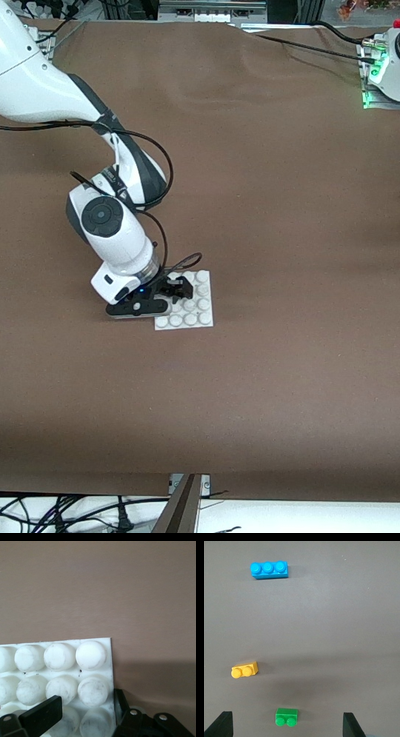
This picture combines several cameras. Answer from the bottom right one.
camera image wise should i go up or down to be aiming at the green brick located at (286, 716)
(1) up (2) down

2

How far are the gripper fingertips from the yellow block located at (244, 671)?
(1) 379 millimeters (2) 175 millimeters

1

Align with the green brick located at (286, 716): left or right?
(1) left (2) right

1

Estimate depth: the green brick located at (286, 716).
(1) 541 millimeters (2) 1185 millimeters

1

